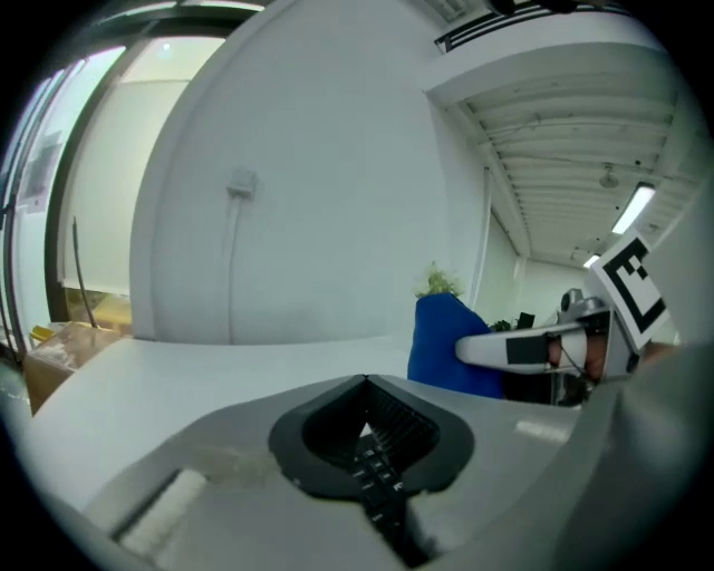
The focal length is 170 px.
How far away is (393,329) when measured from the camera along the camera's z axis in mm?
945

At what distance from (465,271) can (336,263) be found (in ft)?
4.145

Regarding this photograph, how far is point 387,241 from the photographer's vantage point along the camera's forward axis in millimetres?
811

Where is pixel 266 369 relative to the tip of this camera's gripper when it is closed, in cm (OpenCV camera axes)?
(-23.5, 14.0, 23.3)

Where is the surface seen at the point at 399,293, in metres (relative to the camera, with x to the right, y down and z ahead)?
(0.212, 0.031, 0.920)

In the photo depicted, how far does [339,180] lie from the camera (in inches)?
24.38

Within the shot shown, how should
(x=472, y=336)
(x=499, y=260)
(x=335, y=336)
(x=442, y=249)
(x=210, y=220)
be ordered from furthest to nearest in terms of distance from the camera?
(x=499, y=260)
(x=442, y=249)
(x=335, y=336)
(x=210, y=220)
(x=472, y=336)

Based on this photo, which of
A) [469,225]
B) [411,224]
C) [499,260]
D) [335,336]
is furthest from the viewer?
[499,260]

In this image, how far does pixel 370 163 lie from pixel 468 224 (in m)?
1.076

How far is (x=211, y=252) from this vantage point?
0.431m

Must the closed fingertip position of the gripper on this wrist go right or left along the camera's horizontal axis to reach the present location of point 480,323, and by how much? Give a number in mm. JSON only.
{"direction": "right", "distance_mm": 95}

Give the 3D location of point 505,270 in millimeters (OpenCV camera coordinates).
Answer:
(2996, -375, 2855)

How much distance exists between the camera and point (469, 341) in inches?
4.74

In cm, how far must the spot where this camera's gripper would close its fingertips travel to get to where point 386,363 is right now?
41.0

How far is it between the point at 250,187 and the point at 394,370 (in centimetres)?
73.1

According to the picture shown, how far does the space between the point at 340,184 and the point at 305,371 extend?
685 mm

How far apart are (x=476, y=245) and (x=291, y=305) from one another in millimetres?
1720

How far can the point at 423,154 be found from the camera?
846mm

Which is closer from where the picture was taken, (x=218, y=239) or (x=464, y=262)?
(x=218, y=239)

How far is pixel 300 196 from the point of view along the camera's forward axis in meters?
0.556

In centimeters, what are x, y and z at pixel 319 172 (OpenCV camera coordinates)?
(-16.5, -45.5, 56.9)

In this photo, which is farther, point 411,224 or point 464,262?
point 464,262

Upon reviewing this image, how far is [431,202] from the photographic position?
3.136 ft

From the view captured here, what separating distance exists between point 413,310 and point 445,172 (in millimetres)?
1020

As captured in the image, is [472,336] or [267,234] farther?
[267,234]

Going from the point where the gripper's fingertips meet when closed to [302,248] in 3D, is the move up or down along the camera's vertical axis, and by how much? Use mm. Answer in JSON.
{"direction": "up", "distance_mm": 205}

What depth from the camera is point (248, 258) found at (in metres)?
0.502
